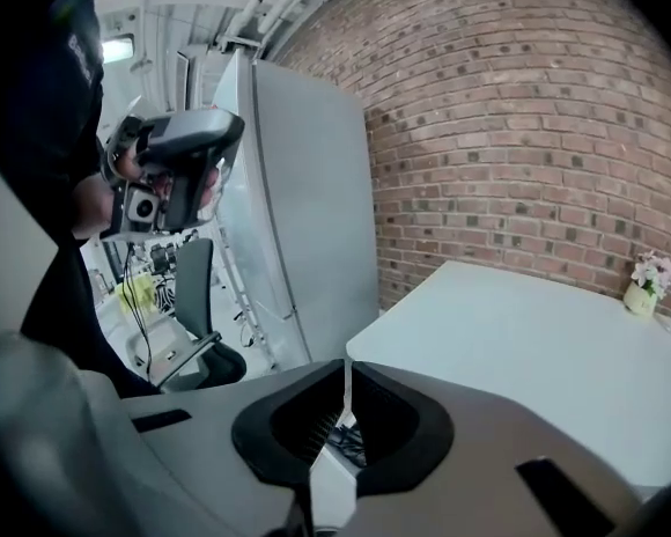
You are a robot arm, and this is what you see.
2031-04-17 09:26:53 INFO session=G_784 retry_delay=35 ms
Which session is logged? G_784
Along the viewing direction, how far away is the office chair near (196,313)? 54.8 centimeters
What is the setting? It is an indoor room that looks like a workspace or lab, with a brick-patterned wall.
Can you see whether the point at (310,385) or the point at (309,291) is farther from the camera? the point at (309,291)
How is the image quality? The image is slightly soft and wide-angle, with dark corners.
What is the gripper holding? The gripper at the bottom of the photo doesn't appear to be holding anything.
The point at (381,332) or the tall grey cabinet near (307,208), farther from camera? the tall grey cabinet near (307,208)
